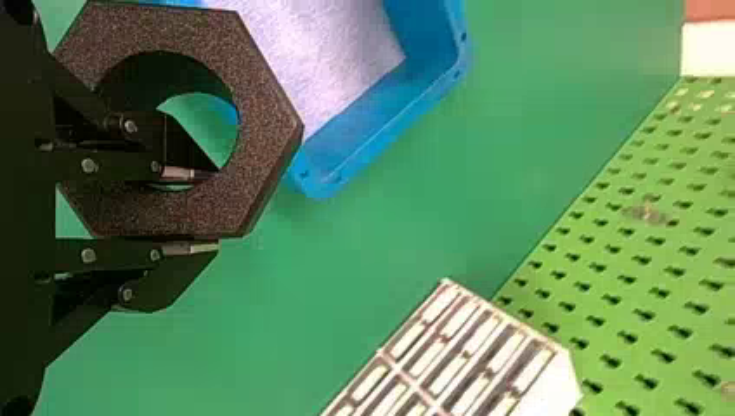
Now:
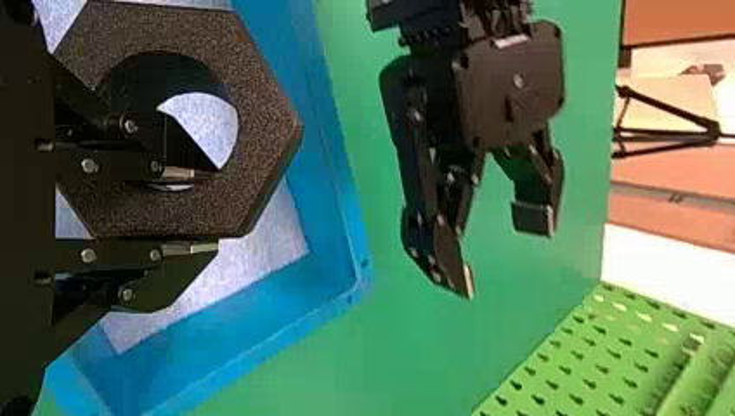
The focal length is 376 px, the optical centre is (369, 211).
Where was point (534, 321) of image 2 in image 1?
[614, 123]
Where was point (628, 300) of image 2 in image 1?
[712, 86]
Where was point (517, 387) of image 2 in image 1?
[603, 186]
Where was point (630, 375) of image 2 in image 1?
[722, 148]
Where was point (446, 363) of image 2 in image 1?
[535, 167]
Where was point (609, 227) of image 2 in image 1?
[689, 25]
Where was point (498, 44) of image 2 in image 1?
out of view
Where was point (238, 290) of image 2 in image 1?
[358, 97]
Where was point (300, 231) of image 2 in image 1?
[395, 37]
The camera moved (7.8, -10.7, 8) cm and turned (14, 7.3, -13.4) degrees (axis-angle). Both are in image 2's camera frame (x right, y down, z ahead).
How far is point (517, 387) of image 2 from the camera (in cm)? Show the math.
Same point in image 1: (603, 186)
Lens distortion: small
Corrected for the turn = (603, 186) rotated by (-14, -7.3, 13.4) degrees = (536, 324)
Disparity in y = 324 - 387 = -63 px
Pixels from centre = 324 - 211 = 113 px
Depth = (focal length * move down - pixels from centre * move ahead) / disparity = (376 * (-10.7) - 113 * 8) / (-63) = (-4023.2 - 904) / (-63) = -4927.2 / (-63) = 78.2 cm
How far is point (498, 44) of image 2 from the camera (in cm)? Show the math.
Same point in image 1: out of view, so can't triangulate
Depth ≈ 16.2 cm
